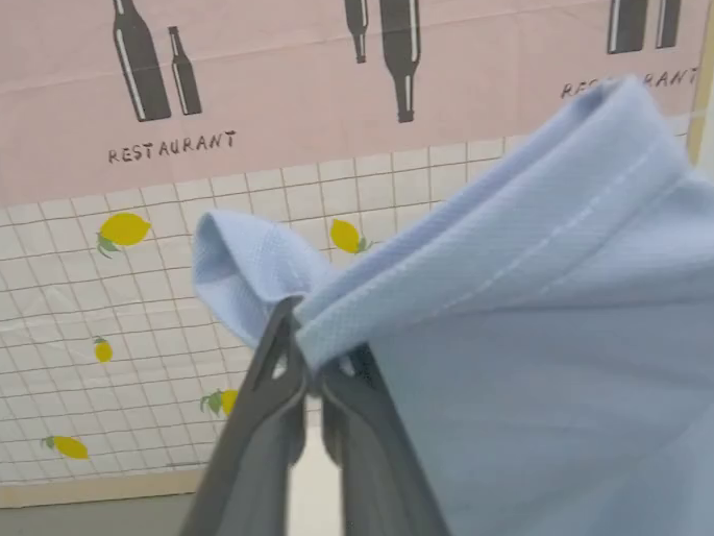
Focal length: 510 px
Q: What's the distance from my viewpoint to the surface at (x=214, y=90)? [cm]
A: 62.8
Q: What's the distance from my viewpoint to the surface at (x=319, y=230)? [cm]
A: 72.9
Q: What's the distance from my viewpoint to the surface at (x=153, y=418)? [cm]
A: 85.9
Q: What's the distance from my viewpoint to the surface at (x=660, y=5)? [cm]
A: 65.6
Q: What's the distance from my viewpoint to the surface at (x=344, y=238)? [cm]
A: 74.1
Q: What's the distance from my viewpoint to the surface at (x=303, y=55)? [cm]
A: 62.6
